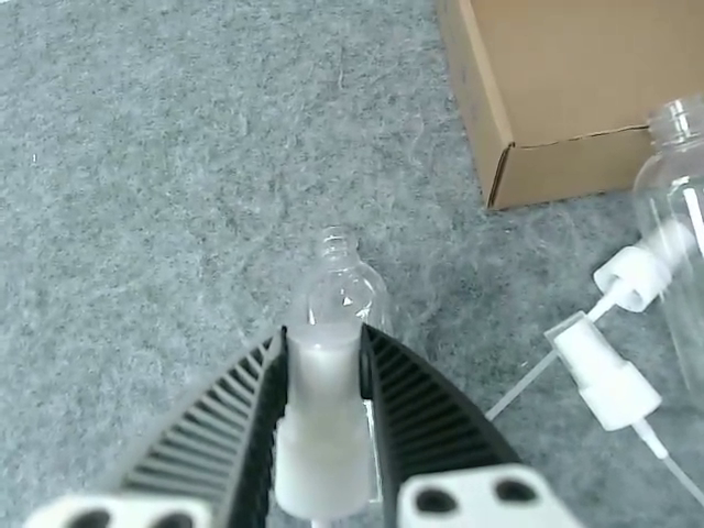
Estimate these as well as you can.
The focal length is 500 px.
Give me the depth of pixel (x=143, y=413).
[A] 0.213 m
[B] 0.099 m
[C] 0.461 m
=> A
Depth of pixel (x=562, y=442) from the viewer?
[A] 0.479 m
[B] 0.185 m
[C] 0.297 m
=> B
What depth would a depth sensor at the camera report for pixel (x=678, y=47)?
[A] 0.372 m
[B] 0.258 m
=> B
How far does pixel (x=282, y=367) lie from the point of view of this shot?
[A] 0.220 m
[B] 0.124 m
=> B
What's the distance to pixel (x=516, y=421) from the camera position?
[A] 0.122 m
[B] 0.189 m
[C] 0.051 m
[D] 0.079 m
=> B
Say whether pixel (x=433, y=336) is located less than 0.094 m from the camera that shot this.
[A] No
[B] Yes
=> A
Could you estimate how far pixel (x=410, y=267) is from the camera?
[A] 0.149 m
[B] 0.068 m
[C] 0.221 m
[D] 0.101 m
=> C
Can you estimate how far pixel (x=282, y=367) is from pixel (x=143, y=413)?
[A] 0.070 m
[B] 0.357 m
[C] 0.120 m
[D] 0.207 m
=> C
